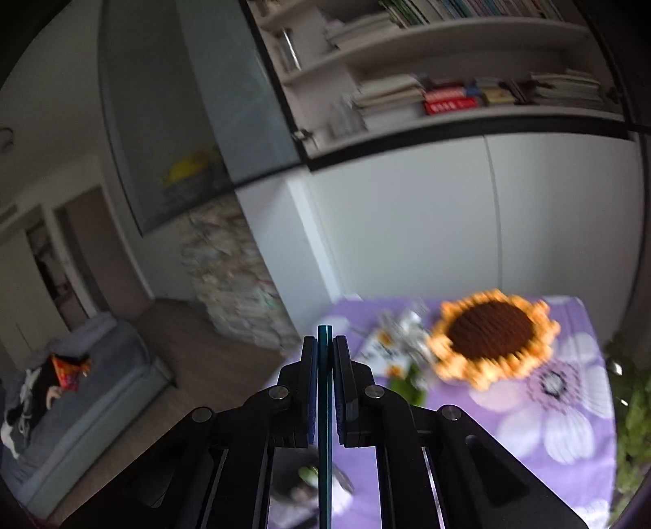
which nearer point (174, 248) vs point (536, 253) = point (536, 253)
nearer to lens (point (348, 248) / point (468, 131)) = point (468, 131)
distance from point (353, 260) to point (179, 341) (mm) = 1765
